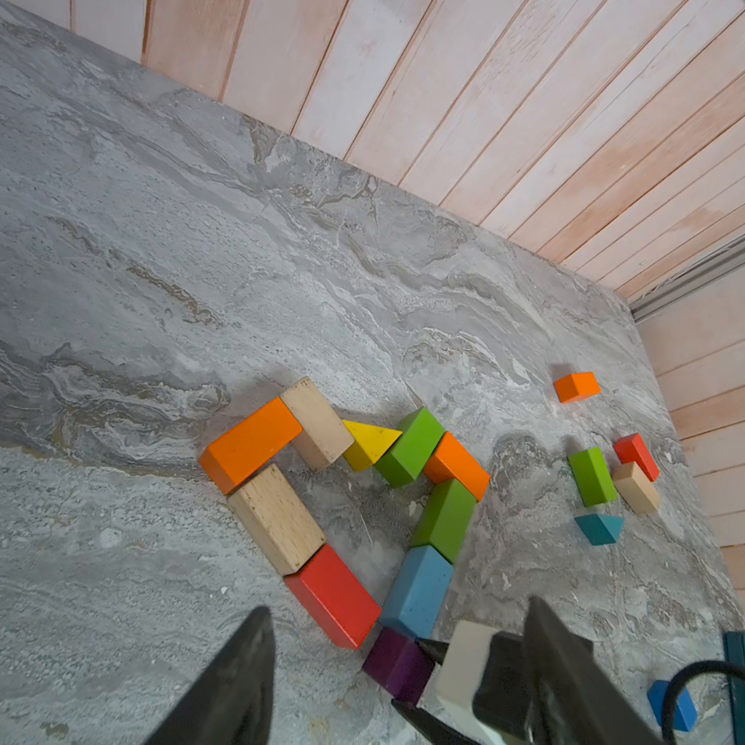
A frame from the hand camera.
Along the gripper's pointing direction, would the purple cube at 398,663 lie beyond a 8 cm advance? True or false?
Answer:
true
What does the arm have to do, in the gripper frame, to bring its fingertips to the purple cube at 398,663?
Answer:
left: 0.1 cm, down: 18.7 cm and forward: 10.1 cm
